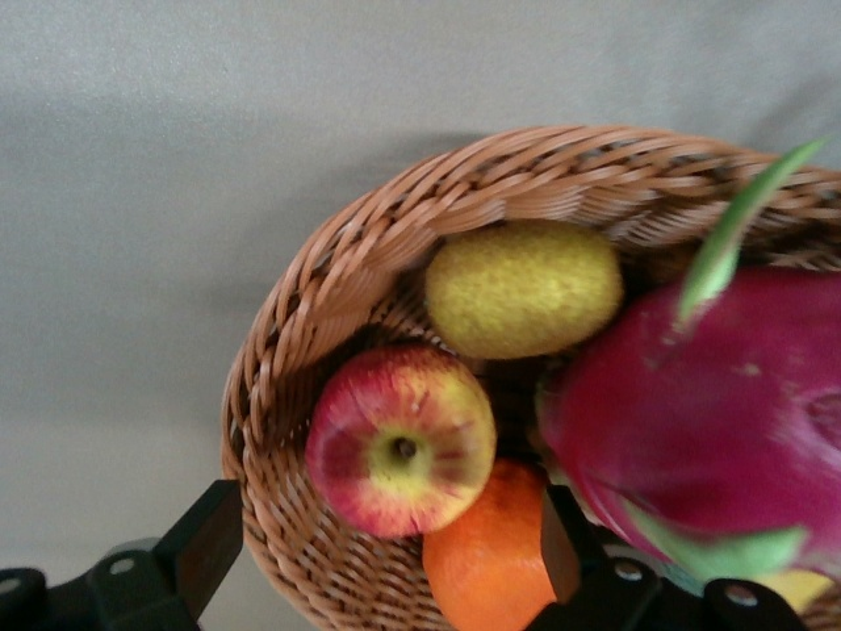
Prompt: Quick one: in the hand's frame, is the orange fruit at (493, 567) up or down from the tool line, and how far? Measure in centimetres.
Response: Down by 3.1 centimetres

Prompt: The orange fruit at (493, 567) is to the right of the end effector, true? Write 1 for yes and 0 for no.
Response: 1

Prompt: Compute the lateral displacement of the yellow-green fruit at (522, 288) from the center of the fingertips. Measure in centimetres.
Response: Right by 4.1 centimetres

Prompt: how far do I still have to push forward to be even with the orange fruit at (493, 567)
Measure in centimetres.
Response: Approximately 2.2 centimetres

